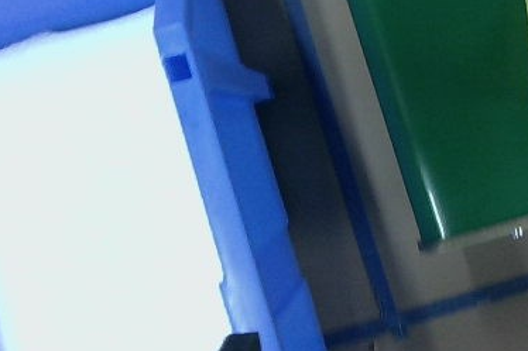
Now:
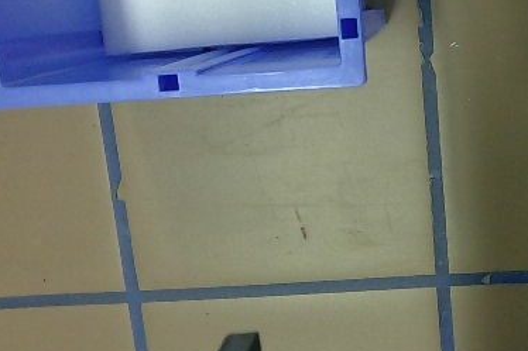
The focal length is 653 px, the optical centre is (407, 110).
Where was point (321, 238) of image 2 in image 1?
out of view
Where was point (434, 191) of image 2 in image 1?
out of view
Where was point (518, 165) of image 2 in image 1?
out of view
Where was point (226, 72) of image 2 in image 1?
out of view
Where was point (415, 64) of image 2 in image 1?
out of view
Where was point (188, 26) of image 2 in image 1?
out of view
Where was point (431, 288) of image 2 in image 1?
out of view
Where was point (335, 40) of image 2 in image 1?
out of view
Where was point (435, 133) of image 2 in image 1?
out of view
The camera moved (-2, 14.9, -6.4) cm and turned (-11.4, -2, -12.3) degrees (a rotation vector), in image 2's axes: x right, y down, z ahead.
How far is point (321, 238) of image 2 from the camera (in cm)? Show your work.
Match in image 1: out of view, so can't triangulate
Depth ≈ 50.2 cm
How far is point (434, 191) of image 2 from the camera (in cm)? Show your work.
Match in image 1: out of view, so can't triangulate
Depth ≈ 48.9 cm
